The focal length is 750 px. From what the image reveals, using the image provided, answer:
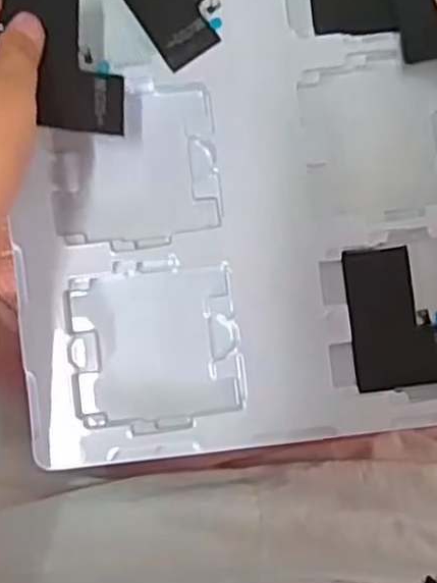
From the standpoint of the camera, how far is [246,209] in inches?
16.24

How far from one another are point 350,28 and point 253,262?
0.14 m

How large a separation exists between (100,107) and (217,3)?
0.318ft

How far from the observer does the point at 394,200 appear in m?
0.42

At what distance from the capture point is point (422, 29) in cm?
39.1

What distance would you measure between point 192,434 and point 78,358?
74mm

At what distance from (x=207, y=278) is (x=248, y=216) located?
0.133 ft

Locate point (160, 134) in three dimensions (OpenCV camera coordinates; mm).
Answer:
(-32, -87, 419)

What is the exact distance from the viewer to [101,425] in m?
0.40

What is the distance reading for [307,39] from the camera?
418mm

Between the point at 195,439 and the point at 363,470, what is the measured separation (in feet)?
0.51

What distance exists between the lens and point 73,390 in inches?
15.68

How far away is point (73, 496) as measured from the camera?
0.41 metres

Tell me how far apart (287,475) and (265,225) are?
0.547ft

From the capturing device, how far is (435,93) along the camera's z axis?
0.43 m

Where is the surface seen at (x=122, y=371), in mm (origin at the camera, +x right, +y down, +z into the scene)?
(-53, 44, 407)

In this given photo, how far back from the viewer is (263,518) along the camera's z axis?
43.7 centimetres

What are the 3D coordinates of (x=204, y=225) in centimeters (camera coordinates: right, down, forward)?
(-0.8, -3.6, 41.3)
